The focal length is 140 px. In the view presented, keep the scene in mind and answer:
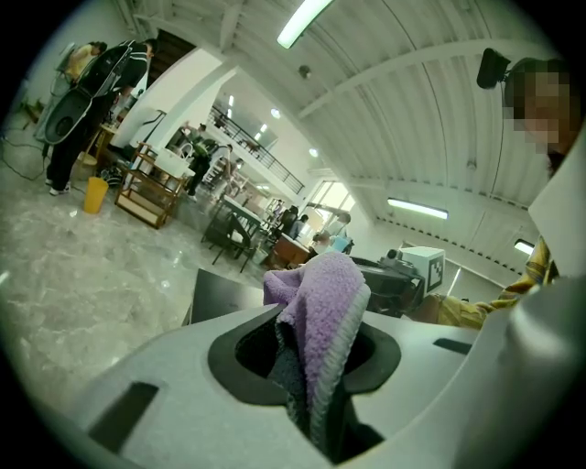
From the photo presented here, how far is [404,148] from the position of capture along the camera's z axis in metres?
1.596

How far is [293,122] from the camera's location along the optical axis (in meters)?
2.204

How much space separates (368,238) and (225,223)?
160.03 inches

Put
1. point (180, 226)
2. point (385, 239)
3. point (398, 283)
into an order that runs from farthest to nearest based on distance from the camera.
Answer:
point (385, 239)
point (180, 226)
point (398, 283)

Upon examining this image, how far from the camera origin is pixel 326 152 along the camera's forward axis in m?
2.620

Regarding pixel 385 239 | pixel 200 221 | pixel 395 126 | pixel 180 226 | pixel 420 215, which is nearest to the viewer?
pixel 395 126

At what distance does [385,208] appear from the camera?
3457mm

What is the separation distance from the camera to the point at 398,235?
3.590 meters

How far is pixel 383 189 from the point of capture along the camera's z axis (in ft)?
8.164

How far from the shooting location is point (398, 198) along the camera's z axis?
269.5 centimetres

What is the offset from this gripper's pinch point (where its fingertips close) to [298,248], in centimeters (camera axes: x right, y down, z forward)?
(-3.0, 22.7, 261.4)

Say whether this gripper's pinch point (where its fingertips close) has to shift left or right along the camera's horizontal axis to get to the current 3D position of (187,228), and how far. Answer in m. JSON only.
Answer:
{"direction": "left", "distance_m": 1.789}

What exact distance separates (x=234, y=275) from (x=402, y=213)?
3949mm

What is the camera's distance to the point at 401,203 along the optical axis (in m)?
2.253

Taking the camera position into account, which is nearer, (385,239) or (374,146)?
(374,146)

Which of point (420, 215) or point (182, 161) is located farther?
point (420, 215)

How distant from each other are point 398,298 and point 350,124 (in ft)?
8.654

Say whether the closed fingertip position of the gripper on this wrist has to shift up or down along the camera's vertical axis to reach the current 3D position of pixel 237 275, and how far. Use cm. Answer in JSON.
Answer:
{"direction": "down", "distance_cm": 50.5}

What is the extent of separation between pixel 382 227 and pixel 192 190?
5.011 m

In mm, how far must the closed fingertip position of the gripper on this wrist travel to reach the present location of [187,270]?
1566

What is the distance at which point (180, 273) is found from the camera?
105.1 cm

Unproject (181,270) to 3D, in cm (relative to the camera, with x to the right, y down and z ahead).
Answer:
(-114.2, 35.3, 109.2)

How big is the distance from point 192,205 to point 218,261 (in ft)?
3.626

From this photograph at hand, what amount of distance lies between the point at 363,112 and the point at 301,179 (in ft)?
12.001

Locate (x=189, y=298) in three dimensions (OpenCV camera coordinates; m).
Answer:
(-0.901, 0.522, 0.901)

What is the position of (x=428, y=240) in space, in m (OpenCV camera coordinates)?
(3.450, 0.159, 2.926)

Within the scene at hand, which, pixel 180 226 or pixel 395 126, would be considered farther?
pixel 180 226
